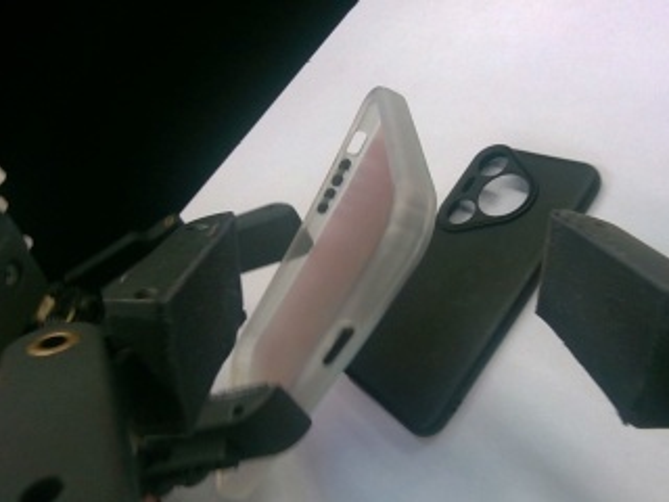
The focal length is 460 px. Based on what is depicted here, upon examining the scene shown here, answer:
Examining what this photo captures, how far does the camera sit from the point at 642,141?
0.747 feet

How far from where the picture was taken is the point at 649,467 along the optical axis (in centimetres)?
15.9

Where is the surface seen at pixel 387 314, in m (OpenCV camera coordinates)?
(0.031, 0.036, 0.257)

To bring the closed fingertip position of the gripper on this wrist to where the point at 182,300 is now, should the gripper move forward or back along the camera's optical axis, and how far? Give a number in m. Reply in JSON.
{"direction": "back", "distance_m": 0.036}

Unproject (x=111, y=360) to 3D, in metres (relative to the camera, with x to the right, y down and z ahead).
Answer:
(-0.033, 0.016, 0.068)

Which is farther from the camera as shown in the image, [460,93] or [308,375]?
[460,93]

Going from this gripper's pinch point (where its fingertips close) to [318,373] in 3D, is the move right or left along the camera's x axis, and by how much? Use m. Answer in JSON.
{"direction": "left", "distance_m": 0.019}

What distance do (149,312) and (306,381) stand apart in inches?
2.42

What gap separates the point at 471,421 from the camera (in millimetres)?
208

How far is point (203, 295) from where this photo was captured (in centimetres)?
8.4

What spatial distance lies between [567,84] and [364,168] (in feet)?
0.69

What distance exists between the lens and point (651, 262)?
0.08m

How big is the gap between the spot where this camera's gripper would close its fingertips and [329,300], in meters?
0.03

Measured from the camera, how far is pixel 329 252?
15.3 cm

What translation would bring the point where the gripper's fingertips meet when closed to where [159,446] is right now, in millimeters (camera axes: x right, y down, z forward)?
(-60, 45, 9)

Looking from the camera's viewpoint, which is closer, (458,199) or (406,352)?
(406,352)

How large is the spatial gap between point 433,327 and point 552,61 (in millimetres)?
202

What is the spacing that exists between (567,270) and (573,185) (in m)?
0.16

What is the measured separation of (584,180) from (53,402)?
0.785 feet

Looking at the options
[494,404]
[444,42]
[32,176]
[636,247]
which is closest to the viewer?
[636,247]

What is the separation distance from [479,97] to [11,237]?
28.8cm

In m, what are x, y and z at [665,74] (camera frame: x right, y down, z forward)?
(0.183, -0.098, 0.239)

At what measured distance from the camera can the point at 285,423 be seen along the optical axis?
0.404ft

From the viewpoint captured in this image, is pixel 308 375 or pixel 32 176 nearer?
pixel 308 375

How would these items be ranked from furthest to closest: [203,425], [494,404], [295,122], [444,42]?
[295,122], [444,42], [494,404], [203,425]

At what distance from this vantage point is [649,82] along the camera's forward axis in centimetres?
24.3

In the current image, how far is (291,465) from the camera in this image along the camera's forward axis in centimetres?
25.6
